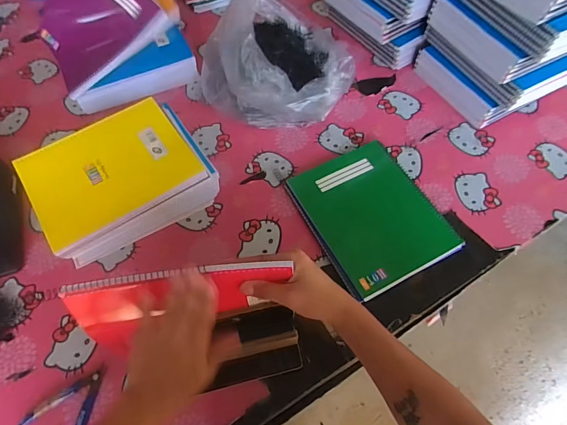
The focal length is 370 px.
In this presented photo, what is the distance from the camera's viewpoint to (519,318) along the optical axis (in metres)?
1.523

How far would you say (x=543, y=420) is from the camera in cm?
137.5

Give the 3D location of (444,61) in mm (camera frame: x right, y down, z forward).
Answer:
(339, -318, 781)

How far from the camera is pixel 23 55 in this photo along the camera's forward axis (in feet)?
3.005

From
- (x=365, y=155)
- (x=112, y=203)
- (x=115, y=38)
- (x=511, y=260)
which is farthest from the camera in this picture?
(x=511, y=260)

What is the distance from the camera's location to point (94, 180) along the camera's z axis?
1.983 ft

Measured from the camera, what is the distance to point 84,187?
1.958ft

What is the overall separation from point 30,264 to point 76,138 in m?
0.229

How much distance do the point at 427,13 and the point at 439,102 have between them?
0.180m

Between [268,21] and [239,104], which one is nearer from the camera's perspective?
[239,104]

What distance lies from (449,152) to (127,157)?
23.90 inches

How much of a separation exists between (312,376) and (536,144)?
63.6 centimetres

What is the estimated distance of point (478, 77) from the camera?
0.722m

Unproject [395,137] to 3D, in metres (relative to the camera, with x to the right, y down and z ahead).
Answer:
(0.230, -0.155, 0.762)

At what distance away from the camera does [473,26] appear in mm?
684

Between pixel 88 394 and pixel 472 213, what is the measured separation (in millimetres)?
691

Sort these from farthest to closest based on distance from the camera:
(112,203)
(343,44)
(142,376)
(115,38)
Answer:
(343,44), (115,38), (112,203), (142,376)

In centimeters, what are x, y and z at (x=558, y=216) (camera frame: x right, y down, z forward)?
(49.8, 0.7, 67.1)

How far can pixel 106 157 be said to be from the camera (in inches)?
24.58

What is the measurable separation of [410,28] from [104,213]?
726mm

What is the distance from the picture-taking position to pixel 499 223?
662 millimetres

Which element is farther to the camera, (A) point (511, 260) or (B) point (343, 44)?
(A) point (511, 260)

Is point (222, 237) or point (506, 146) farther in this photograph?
point (506, 146)
